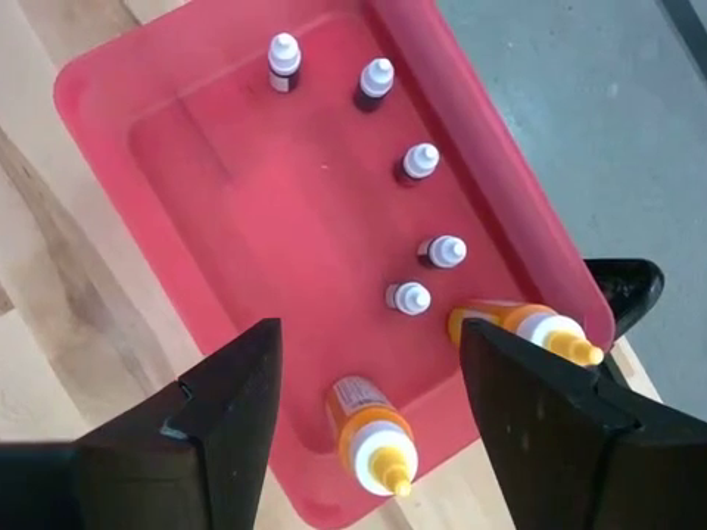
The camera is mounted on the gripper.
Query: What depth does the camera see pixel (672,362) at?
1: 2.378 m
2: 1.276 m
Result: 2
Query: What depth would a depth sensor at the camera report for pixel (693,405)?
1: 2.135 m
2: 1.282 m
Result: 2
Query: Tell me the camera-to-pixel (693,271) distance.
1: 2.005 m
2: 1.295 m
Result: 2
